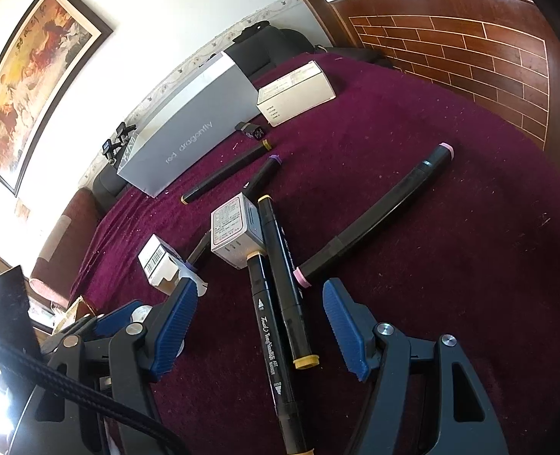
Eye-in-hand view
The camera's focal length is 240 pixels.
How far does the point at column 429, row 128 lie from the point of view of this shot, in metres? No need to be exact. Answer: Approx. 0.16 m
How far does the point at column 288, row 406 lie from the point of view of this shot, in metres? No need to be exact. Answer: Approx. 0.10 m
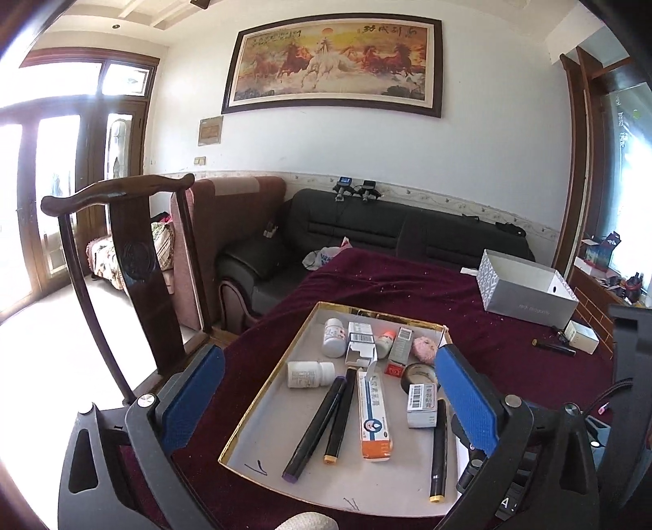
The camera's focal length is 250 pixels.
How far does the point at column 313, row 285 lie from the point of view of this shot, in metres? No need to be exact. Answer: Approx. 0.55 m
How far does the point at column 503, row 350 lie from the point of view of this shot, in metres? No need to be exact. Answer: Approx. 0.39 m
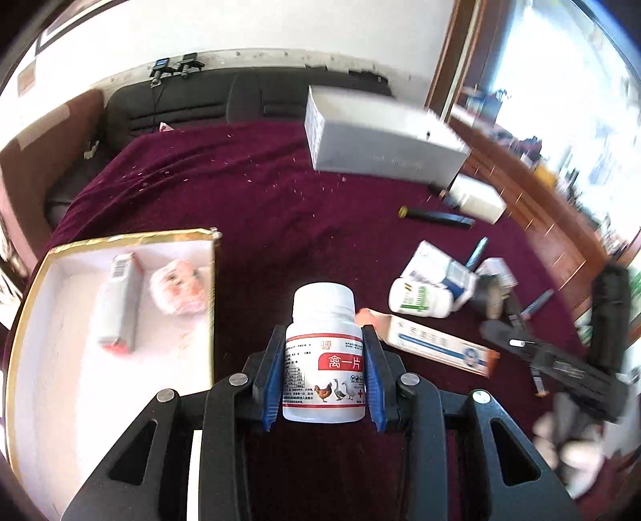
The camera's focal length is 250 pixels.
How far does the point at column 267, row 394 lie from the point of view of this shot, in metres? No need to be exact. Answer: Approx. 0.07 m
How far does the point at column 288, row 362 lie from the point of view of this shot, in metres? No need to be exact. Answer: Approx. 0.09 m
